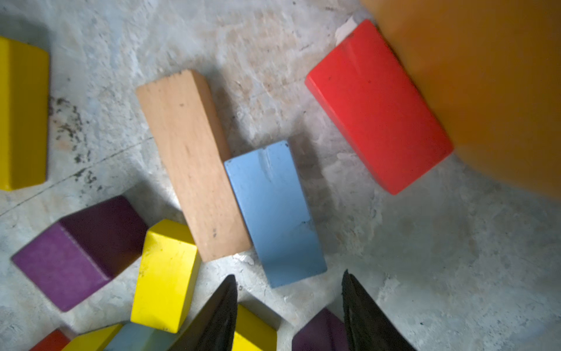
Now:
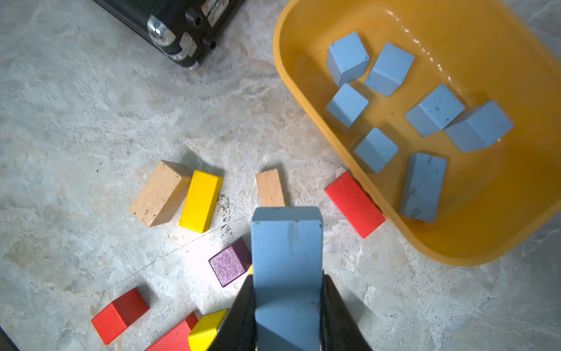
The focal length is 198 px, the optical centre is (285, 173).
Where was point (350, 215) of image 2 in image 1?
[368, 139]
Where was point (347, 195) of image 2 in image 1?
[365, 88]
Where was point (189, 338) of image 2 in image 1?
out of view
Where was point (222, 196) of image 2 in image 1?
[59, 102]
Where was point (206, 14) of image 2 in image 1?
out of view
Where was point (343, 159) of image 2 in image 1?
out of view
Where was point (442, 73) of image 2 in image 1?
out of view
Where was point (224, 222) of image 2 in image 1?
[80, 164]
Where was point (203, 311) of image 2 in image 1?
[76, 330]
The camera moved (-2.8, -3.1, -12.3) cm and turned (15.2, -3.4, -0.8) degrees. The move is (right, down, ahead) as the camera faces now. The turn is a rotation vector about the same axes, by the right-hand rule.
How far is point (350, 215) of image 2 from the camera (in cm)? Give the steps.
In image 1: (368, 139)
Lens distortion: small
Corrected for the turn = (368, 139) rotated by (-15.2, 3.4, 0.8) degrees = (381, 193)
Parallax in x = 381 - 350 = 31 px
Pixels from centre = 381 - 285 = 96 px
Depth = (focal length × move right - pixels from centre × move ahead) / parallax = (198 × (-2.8) - 96 × (-12.3)) / 31 = (-554.4 - (-1180.8)) / 31 = 626.4 / 31 = 20.2 cm
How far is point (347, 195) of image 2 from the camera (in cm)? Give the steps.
In image 1: (365, 88)
Lens distortion: small, but non-square pixels can throw off triangulation
Depth ≈ 20.2 cm
